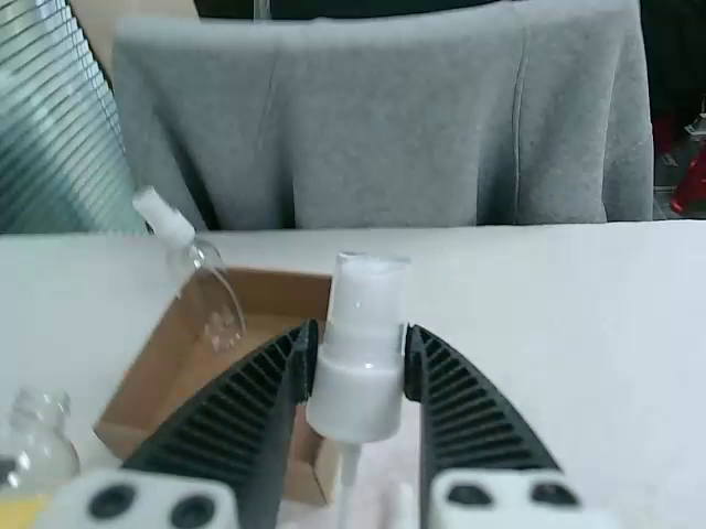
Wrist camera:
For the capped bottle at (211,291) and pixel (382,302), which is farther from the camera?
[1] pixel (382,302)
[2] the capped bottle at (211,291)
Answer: 2
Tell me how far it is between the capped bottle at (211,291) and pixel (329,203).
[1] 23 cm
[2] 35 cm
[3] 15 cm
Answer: 3
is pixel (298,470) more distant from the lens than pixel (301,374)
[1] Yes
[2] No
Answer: 1
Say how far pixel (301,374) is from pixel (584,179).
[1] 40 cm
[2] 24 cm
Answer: 1
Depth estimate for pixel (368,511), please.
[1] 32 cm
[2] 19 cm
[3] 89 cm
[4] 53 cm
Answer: 1
